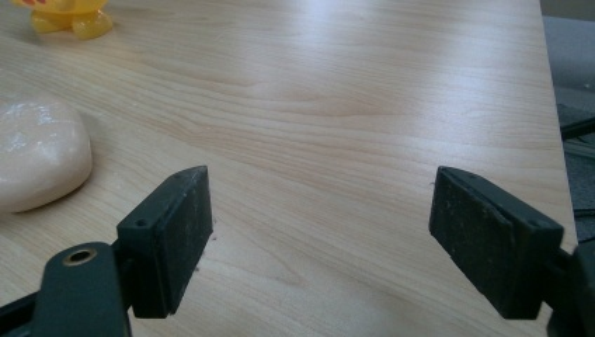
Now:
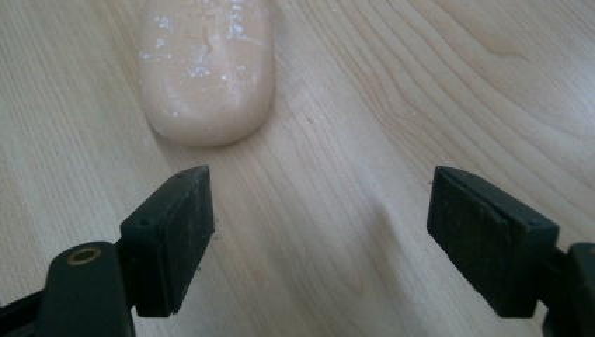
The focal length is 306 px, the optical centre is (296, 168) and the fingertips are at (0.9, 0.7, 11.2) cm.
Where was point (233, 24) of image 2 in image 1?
[43, 117]
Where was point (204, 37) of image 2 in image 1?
[18, 129]
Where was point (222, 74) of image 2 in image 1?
[37, 141]
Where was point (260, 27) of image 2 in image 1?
[67, 114]
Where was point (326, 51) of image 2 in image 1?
[134, 123]
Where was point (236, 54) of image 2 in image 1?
[48, 129]
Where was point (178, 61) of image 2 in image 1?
out of view
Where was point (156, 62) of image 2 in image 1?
out of view
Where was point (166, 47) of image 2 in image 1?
out of view
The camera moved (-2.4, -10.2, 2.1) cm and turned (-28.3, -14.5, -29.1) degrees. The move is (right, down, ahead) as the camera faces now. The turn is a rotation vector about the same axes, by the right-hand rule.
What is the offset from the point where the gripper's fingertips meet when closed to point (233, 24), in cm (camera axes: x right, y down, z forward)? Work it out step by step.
Same point in image 1: (43, 117)
Lens distortion: small
Corrected for the turn = (43, 117) rotated by (28.3, 14.5, 29.1) degrees = (195, -168)
Disparity in y = -168 - 24 = -192 px
Pixels from centre = -168 - 168 = -336 px
Depth = (focal length · move down - pixels from centre · move ahead) / disparity = (306 · (-10.2) - (-336) · 2.1) / (-192) = (-3121.2 - (-705.6)) / (-192) = -2415.6 / (-192) = 12.6 cm
Right of the camera = (x - centre x) · depth / focal length = (233 - 296) · 12.6 / 306 = -2.6 cm
Down from the camera = (y - centre y) · depth / focal length = (24 - 168) · 12.6 / 306 = -5.9 cm
Offset = (right, down, depth) - fingertips = (-2.6, -5.9, 12.6) - (0.9, 0.7, 11.2) = (-3.5, -6.6, 1.4) cm
Would the fingertips close on that exact spot? no
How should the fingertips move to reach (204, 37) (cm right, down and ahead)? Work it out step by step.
Same point in image 1: (18, 129)
Lens distortion: small
Corrected for the turn = (18, 129) rotated by (28.3, 14.5, 29.1) degrees = (169, -162)
Disparity in y = -162 - 37 = -199 px
Pixels from centre = -162 - 168 = -330 px
Depth = (focal length · move down - pixels from centre · move ahead) / disparity = (306 · (-10.2) - (-330) · 2.1) / (-199) = (-3121.2 - (-693)) / (-199) = -2428.2 / (-199) = 12.2 cm
Right of the camera = (x - centre x) · depth / focal length = (204 - 296) · 12.2 / 306 = -3.7 cm
Down from the camera = (y - centre y) · depth / focal length = (37 - 168) · 12.2 / 306 = -5.2 cm
Offset = (right, down, depth) - fingertips = (-3.7, -5.2, 12.2) - (0.9, 0.7, 11.2) = (-4.6, -5.9, 1.0) cm
Would the fingertips close on that exact spot? no
